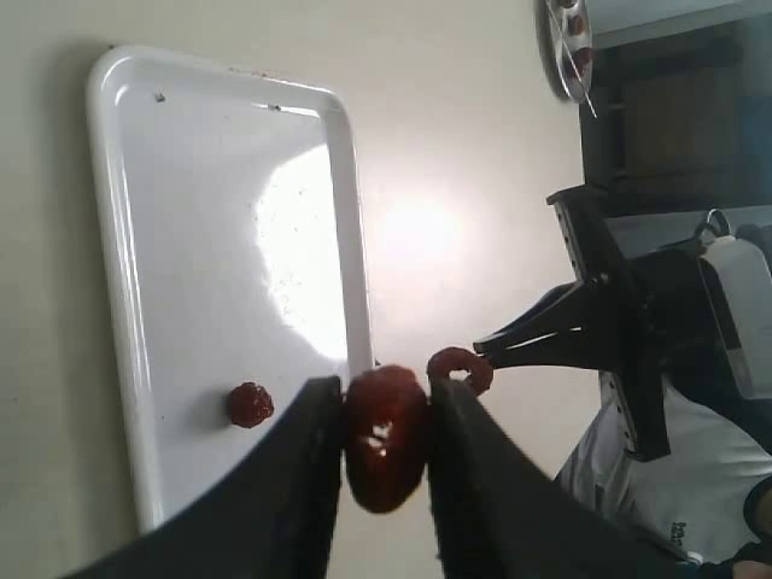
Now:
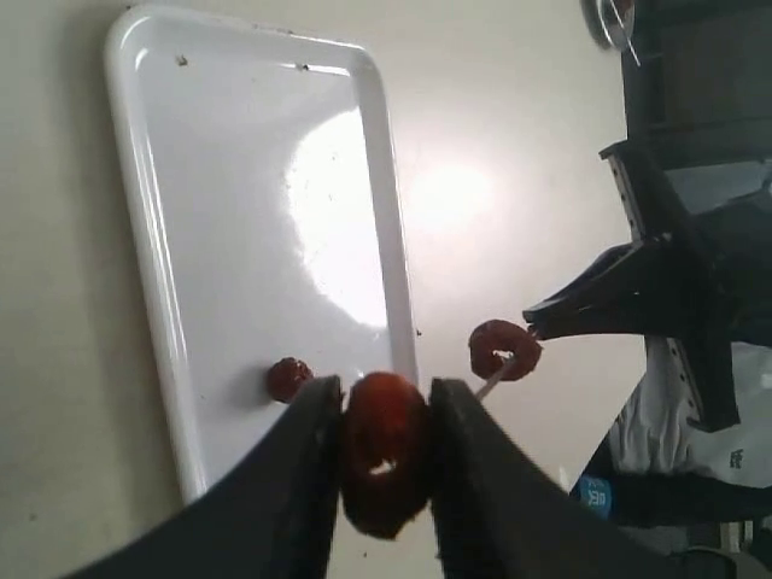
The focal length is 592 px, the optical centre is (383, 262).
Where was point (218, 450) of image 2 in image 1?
[176, 472]
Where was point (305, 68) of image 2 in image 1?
[277, 108]
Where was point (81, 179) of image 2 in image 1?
[57, 205]
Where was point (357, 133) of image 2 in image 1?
[325, 170]
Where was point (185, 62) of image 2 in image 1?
[162, 98]
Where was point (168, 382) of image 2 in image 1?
[129, 403]
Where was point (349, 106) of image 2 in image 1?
[317, 145]
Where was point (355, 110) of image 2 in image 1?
[323, 149]
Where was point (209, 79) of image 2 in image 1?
[185, 115]
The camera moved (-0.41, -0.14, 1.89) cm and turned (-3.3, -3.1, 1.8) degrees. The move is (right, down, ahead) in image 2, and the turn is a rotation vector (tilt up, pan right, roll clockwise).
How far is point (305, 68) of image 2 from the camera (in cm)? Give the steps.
Match in image 1: (277, 108)
Lens distortion: small
Corrected for the turn = (277, 108) rotated by (3.3, 3.1, -1.8) degrees = (303, 75)
Disparity in y = 75 - 68 = 7 px, too small to triangulate
Depth by eye ~ 35.0 cm
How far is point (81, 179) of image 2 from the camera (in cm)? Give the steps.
Match in image 1: (57, 205)
Lens distortion: small
Corrected for the turn = (57, 205) rotated by (3.3, 3.1, -1.8) degrees = (93, 182)
Disparity in x = 93 - 81 = 12 px
Pixels from centre = 93 - 383 = -290 px
Depth = (focal length * move right - pixels from centre * move ahead) / disparity = (592 * (-0.41) - (-290) * 1.89) / 12 = (-242.72 - (-548.1)) / 12 = 305.38 / 12 = 25.4 cm
